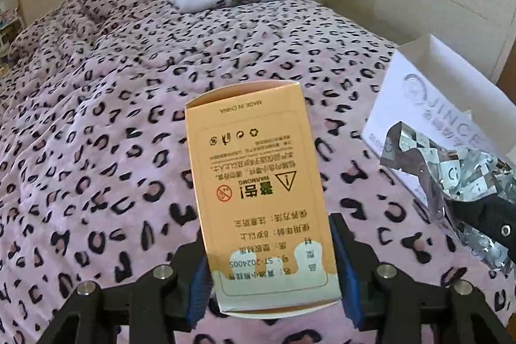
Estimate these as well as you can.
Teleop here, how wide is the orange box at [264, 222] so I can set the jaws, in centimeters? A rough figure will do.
Around 4 cm across.
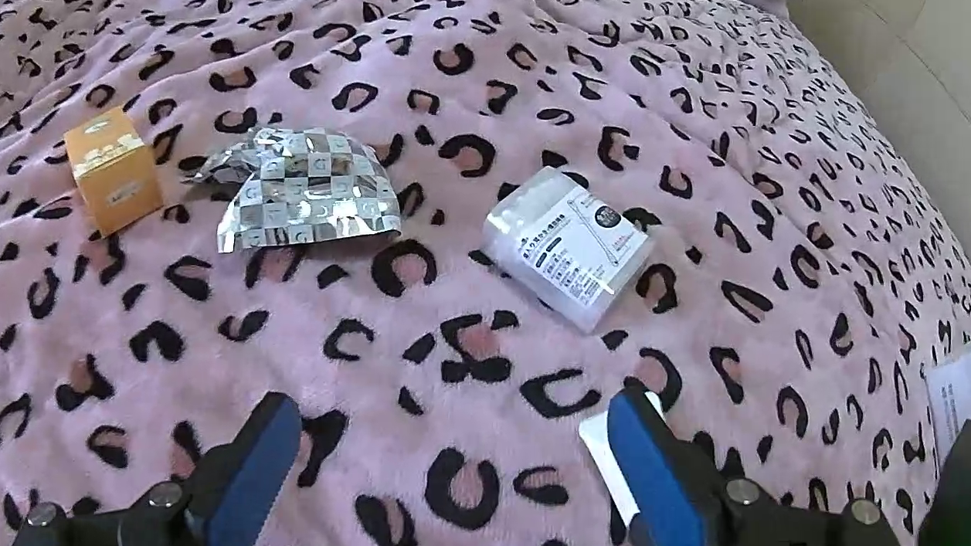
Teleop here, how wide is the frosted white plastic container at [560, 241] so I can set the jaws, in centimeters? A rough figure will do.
Around 8 cm across.
